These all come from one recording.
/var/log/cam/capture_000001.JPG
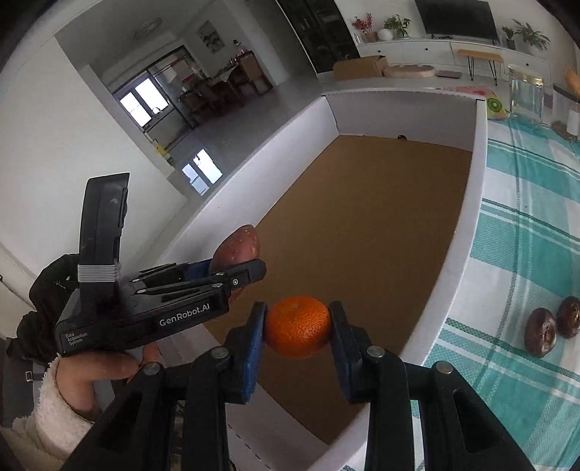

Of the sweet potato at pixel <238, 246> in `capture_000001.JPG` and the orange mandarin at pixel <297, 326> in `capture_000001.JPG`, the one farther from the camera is the sweet potato.
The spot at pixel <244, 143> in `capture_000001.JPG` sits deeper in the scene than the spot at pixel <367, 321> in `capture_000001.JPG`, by 2127 millimeters.
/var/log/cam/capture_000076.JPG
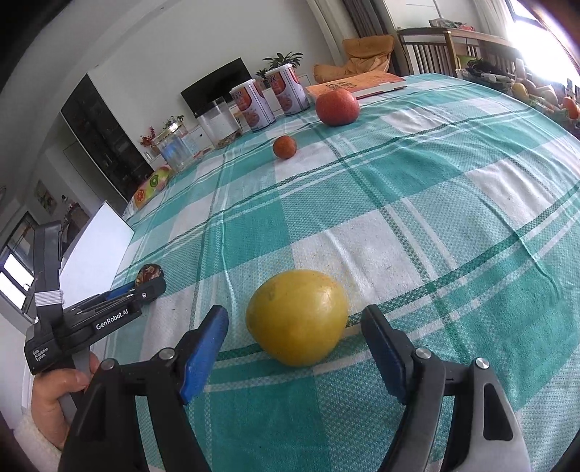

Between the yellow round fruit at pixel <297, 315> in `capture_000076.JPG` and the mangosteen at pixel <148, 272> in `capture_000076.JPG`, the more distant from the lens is the mangosteen.
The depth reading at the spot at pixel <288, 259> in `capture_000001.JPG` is 303 millimeters.
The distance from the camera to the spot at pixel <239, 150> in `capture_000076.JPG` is 396 millimeters.
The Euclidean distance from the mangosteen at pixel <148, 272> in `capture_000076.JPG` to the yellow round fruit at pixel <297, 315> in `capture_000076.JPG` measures 199 millimeters.
